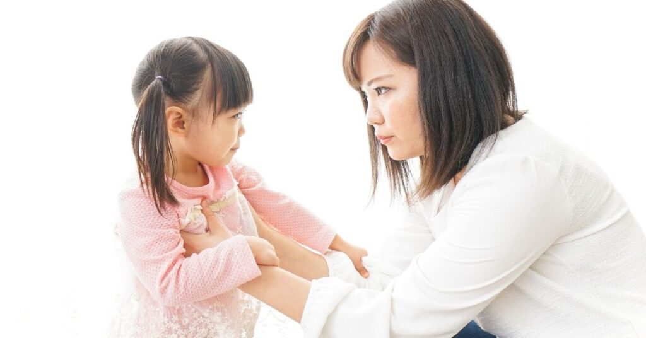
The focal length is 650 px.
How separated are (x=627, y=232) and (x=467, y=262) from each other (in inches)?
13.2

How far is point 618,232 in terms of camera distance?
1.20 meters

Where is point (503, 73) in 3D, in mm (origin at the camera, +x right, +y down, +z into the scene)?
(342, -181, 1233)

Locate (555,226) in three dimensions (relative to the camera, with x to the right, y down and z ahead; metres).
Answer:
(0.41, 0.10, 1.14)

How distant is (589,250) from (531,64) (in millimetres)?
1232

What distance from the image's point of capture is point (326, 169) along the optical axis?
209cm

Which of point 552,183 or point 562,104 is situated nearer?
point 552,183

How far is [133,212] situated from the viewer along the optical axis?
1216mm

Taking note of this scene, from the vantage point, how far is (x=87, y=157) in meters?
1.84

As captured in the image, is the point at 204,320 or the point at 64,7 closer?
the point at 204,320

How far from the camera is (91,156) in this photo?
1838mm

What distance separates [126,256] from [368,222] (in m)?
0.99

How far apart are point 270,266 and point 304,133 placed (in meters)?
0.86

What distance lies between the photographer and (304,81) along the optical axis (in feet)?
6.65

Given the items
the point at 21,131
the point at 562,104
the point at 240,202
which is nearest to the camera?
the point at 240,202

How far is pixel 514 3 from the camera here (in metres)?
2.24

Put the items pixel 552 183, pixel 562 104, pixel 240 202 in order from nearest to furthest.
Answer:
pixel 552 183
pixel 240 202
pixel 562 104

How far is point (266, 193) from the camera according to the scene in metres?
1.53

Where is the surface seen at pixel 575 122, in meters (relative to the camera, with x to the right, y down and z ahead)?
(0.90, -0.17, 2.33)

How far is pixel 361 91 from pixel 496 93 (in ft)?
0.96

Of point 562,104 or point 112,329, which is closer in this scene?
point 112,329

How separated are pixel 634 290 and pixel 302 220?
72 centimetres

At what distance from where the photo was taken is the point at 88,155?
1.84 m
